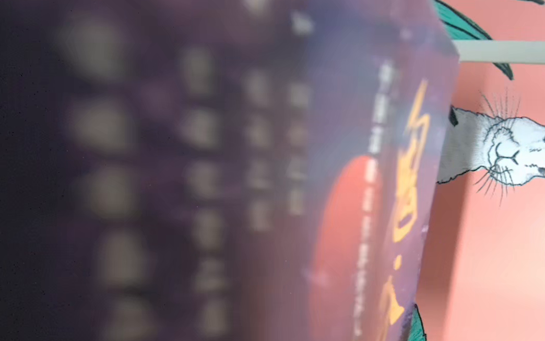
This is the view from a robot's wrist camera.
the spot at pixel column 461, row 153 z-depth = 14 inches
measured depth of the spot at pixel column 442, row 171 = 14 inches
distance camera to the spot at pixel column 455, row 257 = 14 inches
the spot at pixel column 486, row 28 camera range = 13 inches
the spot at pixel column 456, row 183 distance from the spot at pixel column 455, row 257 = 3 inches
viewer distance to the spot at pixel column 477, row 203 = 14 inches
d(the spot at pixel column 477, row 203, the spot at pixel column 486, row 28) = 6 inches
